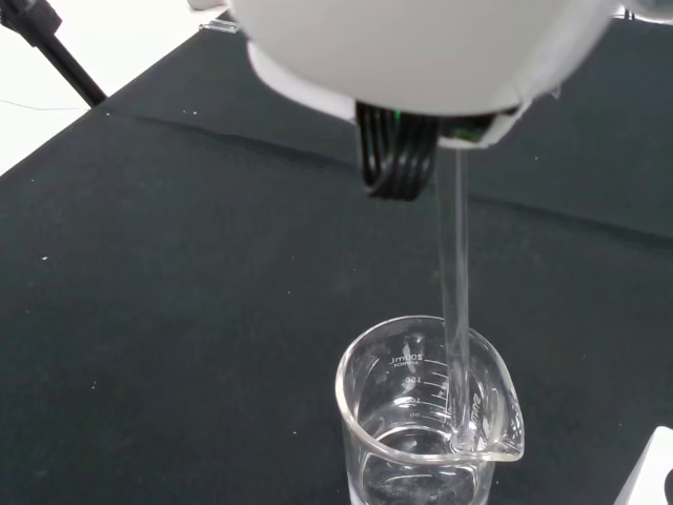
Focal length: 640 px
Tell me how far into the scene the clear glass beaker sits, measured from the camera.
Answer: About 0.289 m.
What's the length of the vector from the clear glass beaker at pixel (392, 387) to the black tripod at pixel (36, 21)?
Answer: About 0.483 m.
